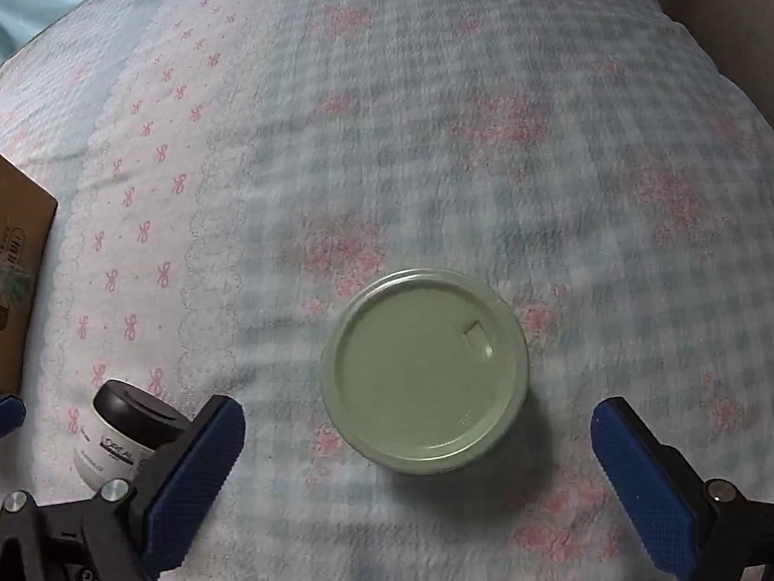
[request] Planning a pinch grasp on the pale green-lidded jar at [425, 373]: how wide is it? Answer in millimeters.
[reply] 67 mm
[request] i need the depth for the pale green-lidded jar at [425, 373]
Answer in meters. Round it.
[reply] 0.13 m
